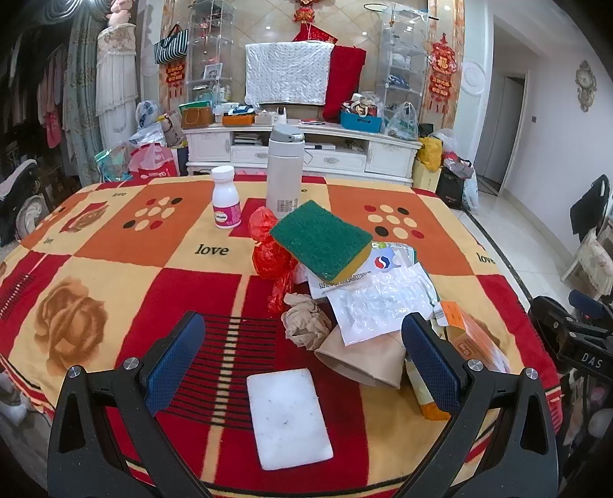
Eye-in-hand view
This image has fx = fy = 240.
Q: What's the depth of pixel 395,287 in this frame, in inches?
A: 8.5 inches.
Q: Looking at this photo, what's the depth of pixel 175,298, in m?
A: 0.275 meters.
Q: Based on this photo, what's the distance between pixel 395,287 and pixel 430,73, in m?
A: 2.222 meters.
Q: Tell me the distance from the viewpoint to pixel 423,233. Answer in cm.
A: 43.7 centimeters.
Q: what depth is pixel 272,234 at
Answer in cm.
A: 26.0 centimeters.
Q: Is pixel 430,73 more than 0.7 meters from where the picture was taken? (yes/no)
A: Yes.
